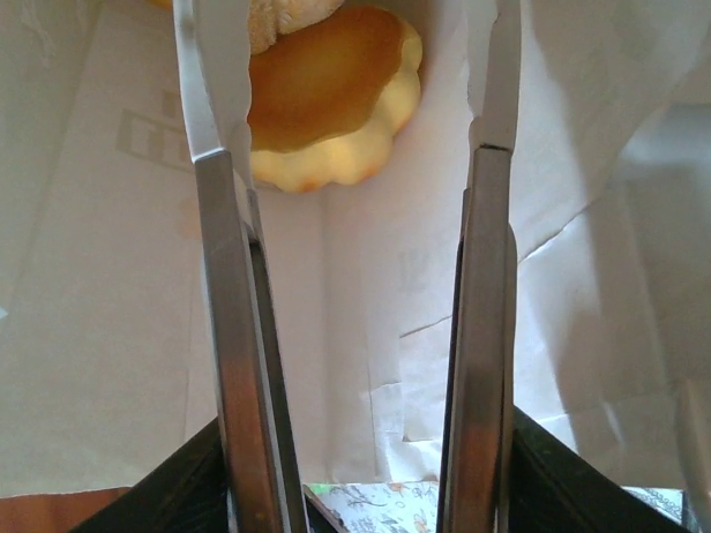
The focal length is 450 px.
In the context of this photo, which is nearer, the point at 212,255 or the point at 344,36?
the point at 212,255

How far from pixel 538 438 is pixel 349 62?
15.5cm

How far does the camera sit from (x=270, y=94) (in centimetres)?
17.6

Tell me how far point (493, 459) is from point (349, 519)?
399 mm

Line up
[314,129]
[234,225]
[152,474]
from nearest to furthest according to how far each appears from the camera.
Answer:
1. [152,474]
2. [234,225]
3. [314,129]

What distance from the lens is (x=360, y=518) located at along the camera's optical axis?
0.398m

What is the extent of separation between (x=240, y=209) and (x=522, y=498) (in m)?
0.071

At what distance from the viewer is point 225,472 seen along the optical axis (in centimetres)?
7.3

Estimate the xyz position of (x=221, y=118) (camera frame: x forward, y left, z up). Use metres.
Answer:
(0.091, 0.027, 0.030)

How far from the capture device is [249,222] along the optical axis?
0.287 feet

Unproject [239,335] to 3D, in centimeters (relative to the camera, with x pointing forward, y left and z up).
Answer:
(7.8, 2.0, -1.2)

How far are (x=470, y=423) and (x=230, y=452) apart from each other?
40mm

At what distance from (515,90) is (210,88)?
0.204ft

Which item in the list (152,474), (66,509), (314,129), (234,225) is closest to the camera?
(152,474)

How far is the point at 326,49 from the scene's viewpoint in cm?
18.0

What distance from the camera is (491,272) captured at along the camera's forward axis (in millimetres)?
82

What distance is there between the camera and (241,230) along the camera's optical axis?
8.4 centimetres

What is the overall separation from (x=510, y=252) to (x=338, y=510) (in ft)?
1.368

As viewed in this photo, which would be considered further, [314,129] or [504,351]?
[314,129]

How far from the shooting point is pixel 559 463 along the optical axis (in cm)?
6.4

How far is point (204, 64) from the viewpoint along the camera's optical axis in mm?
91

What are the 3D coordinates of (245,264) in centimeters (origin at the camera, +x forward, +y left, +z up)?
(8.2, 2.0, 0.0)

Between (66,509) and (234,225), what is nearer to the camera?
(234,225)
